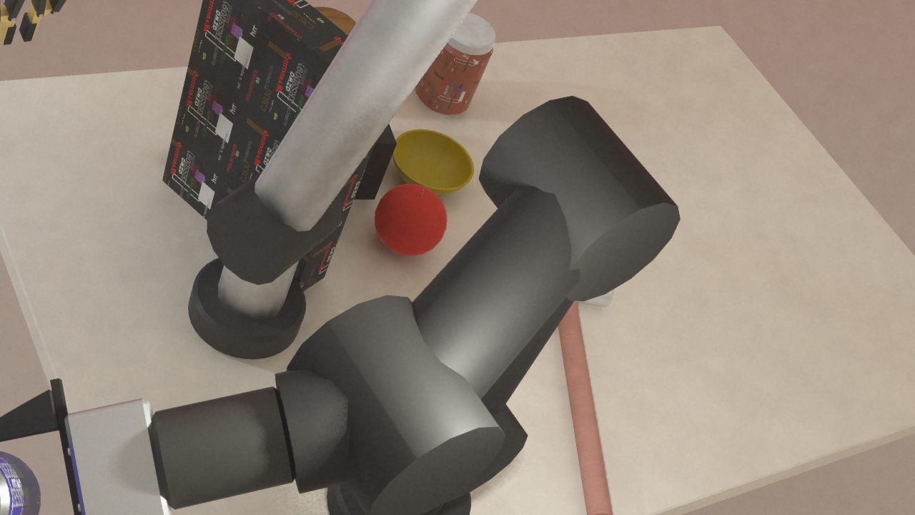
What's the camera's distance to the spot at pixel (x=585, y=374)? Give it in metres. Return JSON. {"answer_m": 1.35}
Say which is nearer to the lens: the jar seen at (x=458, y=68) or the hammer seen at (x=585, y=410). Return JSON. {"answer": "hammer"}
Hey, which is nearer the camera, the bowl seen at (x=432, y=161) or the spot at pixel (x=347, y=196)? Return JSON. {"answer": "spot at pixel (x=347, y=196)"}
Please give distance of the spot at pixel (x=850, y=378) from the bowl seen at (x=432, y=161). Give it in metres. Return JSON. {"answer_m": 0.57}
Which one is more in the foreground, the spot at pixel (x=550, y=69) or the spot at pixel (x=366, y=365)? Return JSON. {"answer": "spot at pixel (x=366, y=365)"}
